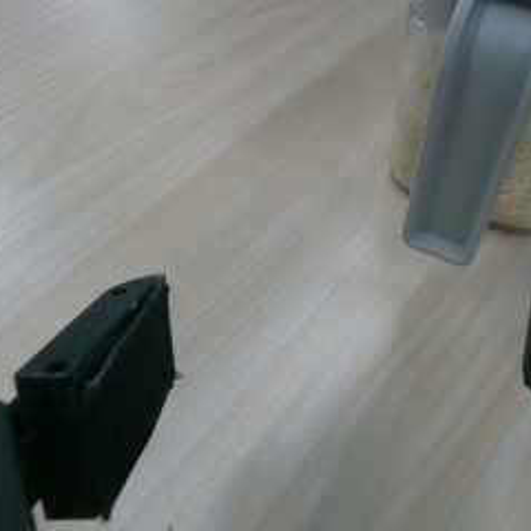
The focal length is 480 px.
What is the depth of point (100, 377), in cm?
6.8
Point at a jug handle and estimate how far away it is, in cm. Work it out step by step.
Pixel: (505, 34)
Opposite edges: (432, 98), (520, 134)
Span in pixels = sqrt((520 - 432)^2 + (134 - 98)^2) = 95 px
True span: about 2.2 cm
Distance from the camera = focal length * true span / span in pixels = 480 * 2.2 / 95 = 11.1 cm
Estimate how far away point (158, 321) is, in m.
0.090
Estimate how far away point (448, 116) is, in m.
0.116
